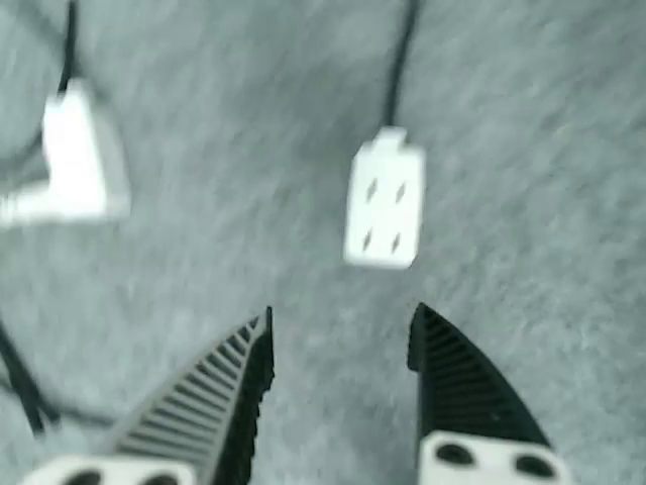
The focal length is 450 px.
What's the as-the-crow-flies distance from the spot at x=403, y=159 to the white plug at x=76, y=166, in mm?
~137mm.
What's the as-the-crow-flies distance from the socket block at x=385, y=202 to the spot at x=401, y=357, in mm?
~77mm.
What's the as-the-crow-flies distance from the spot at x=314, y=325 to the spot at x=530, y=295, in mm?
~100mm.
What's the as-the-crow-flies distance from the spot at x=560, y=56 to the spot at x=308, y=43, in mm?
~109mm.
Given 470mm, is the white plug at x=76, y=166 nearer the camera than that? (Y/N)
Y.
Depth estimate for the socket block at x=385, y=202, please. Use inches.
~7.5in.
